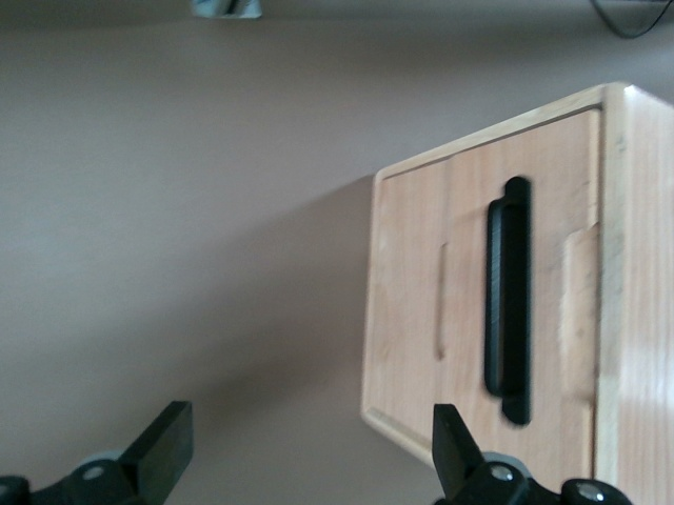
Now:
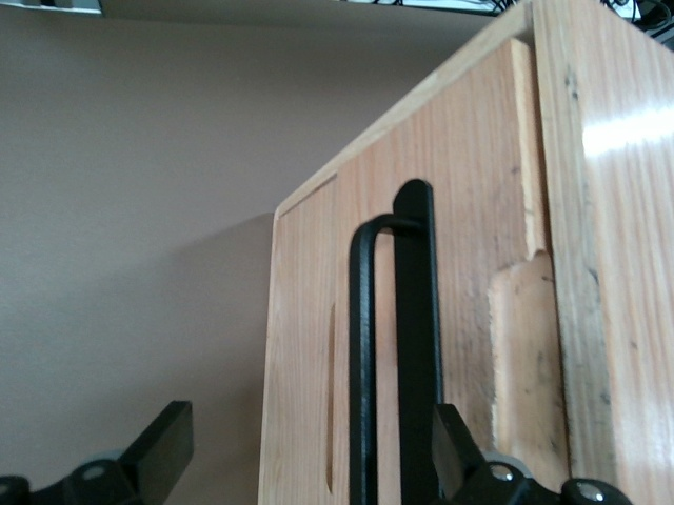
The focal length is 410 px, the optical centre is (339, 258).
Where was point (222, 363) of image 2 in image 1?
[337, 282]
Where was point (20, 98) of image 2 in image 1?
[213, 86]
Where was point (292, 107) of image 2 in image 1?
[386, 93]
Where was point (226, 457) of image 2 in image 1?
[339, 344]
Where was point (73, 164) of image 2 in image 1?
[245, 135]
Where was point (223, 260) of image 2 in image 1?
[339, 209]
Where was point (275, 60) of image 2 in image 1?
[376, 53]
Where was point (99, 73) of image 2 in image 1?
[259, 65]
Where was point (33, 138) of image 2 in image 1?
[221, 116]
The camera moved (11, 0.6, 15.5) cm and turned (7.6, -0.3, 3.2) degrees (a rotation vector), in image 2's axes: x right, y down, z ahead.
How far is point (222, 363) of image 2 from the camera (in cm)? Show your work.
Same point in image 1: (337, 282)
Lens distortion: small
Corrected for the turn = (337, 282) rotated by (-7.6, 0.3, -3.2) degrees = (342, 337)
Shift in x = 342 - 222 = 120 px
Pixels from centre = 342 - 339 = 3 px
Depth = (focal length · move right - pixels from centre · move ahead) / shift = (410 · 11 - 3 · 15.5) / 120 = (4510 - 46.5) / 120 = 4463.5 / 120 = 37.2 cm
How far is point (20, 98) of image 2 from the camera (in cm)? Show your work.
Same point in image 1: (213, 86)
Lens distortion: small
Corrected for the turn = (213, 86) rotated by (-7.6, 0.3, -3.2) degrees = (213, 154)
Shift in x = 213 - 20 = 193 px
Pixels from centre = 213 - 339 = -126 px
Depth = (focal length · move right - pixels from centre · move ahead) / shift = (410 · 11 - (-126) · 15.5) / 193 = (4510 - (-1953)) / 193 = 6463 / 193 = 33.5 cm
